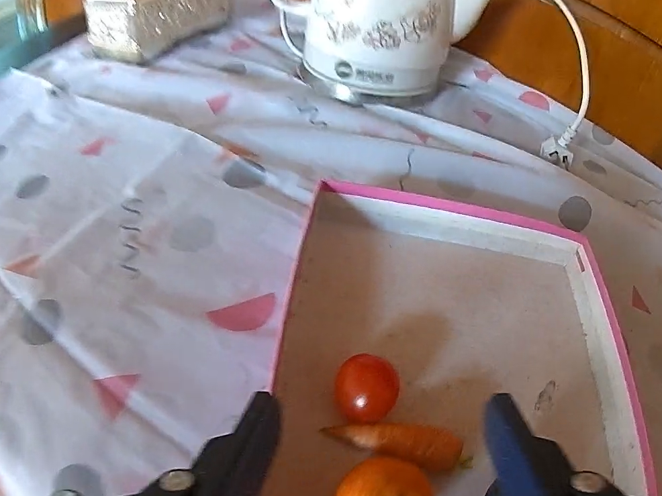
**If the pink-edged tray at (479, 303) were pushed directly toward the centre of the photo, which way would it move in the image, left or right?**
left

**Would someone who claims the silver tissue box at (139, 15) lies right of the image centre be mistaken?**
yes

**Where would the pink-edged tray at (479, 303) land, top or bottom, once the image is given a quarter-turn clockwise?**
bottom

**Suppose a camera move to centre the silver tissue box at (139, 15) is too large. Which side of centre will the silver tissue box at (139, 15) end up on, right or left?**
right

